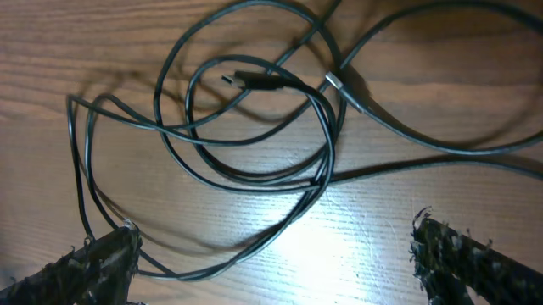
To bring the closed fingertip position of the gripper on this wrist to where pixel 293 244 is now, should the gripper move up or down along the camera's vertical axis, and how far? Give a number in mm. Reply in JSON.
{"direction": "down", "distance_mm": 44}

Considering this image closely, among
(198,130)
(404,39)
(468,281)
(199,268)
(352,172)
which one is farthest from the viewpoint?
(199,268)

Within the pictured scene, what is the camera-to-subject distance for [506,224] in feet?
0.597

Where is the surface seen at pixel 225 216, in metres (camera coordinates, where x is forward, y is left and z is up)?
(0.244, 0.039, -0.058)

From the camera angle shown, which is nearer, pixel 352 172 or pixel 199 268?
pixel 352 172

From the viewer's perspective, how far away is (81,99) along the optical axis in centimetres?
26.0

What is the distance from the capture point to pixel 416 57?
0.175m

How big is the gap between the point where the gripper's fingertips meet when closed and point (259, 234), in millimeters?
149

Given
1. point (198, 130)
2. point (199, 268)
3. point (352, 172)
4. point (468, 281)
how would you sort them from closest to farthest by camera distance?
point (468, 281) → point (352, 172) → point (198, 130) → point (199, 268)

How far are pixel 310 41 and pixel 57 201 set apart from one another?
316mm

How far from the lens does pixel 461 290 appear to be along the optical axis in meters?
0.075

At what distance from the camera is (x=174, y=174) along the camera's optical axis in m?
0.250

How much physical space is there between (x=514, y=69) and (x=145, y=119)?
27.0cm

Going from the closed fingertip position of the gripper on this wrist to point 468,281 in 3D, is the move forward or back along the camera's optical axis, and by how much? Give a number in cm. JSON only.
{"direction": "back", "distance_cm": 2.6}

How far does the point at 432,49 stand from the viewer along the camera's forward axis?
0.172 m

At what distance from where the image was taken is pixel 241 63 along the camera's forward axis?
0.209m

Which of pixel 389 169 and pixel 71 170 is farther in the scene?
pixel 71 170

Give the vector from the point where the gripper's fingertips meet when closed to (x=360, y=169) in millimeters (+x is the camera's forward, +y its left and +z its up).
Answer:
(107, -67, 22)

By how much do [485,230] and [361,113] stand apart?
0.382ft

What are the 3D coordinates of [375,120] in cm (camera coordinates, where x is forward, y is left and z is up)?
(19.1, -7.4, 2.1)

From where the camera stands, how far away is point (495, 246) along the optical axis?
187 millimetres

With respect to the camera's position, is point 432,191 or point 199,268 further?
point 199,268

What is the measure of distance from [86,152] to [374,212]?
0.272 m

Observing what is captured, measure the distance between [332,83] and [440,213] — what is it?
12.0 centimetres

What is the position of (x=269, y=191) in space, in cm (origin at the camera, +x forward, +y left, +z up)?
(22.2, 0.0, -3.3)

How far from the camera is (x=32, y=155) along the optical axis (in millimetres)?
298

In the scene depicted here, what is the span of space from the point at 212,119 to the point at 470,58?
18.1 centimetres
